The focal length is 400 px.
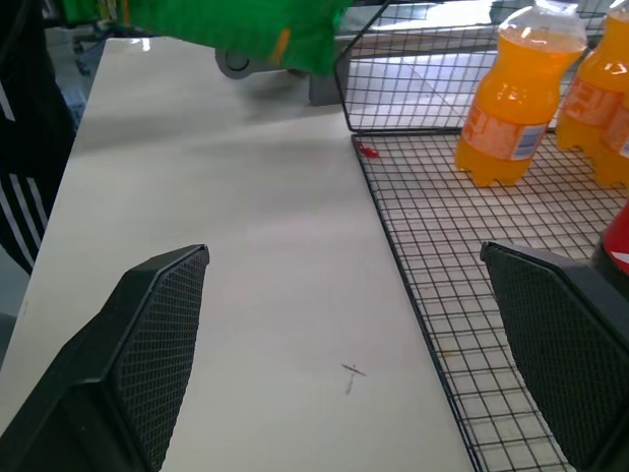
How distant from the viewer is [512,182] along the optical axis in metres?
0.355

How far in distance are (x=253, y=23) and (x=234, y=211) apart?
0.157 m

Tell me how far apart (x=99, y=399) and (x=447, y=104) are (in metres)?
0.479

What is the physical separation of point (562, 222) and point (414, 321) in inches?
6.85

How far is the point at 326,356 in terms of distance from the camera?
230 mm

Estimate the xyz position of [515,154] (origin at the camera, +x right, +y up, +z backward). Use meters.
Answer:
(0.163, 0.066, -0.327)

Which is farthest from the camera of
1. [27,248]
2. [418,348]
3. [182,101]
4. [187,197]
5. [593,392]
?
[27,248]

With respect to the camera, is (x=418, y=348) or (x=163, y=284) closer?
(x=163, y=284)

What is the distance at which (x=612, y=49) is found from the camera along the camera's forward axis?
331mm

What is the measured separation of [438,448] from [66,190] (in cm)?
32.0

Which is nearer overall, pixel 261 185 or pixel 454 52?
pixel 261 185

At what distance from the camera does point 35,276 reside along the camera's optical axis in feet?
0.837

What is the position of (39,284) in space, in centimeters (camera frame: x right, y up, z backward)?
(-17.6, -3.1, -25.1)

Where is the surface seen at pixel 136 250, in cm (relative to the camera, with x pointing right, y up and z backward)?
(-12.4, -1.0, -27.8)

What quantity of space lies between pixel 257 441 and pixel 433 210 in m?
0.222

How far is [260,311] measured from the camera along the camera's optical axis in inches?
9.77

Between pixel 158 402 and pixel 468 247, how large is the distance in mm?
274

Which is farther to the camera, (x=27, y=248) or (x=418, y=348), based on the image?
(x=27, y=248)

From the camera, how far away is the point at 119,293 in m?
0.070

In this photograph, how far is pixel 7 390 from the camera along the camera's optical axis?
203 mm

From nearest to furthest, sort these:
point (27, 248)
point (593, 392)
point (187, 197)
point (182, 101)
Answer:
1. point (593, 392)
2. point (187, 197)
3. point (182, 101)
4. point (27, 248)

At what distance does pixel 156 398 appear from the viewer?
6.8 centimetres

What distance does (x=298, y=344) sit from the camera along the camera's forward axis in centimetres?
23.4
